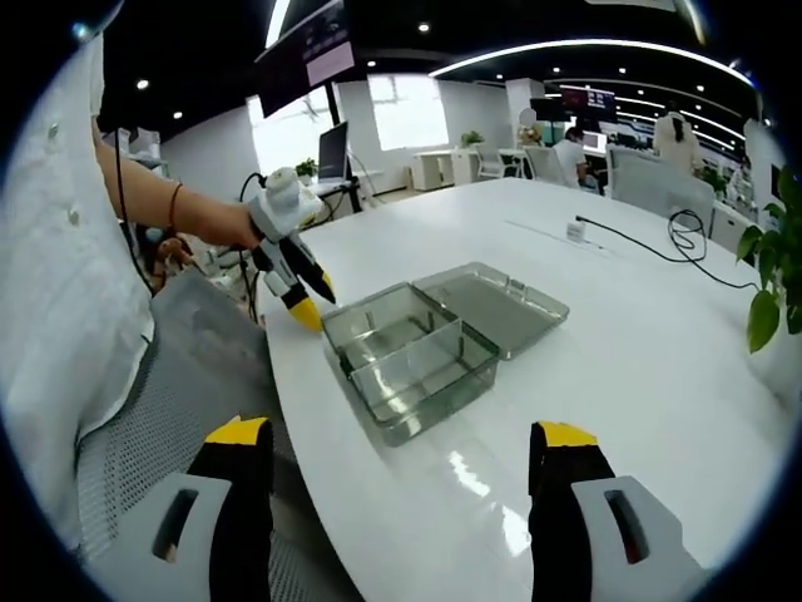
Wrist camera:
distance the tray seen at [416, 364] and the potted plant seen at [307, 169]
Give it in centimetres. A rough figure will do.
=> That's roughly 348cm.
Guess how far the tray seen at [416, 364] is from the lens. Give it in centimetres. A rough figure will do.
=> Its depth is about 24cm.
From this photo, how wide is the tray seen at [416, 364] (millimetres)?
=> Looks like 114mm.
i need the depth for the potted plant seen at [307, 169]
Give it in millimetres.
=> Approximately 2943mm.
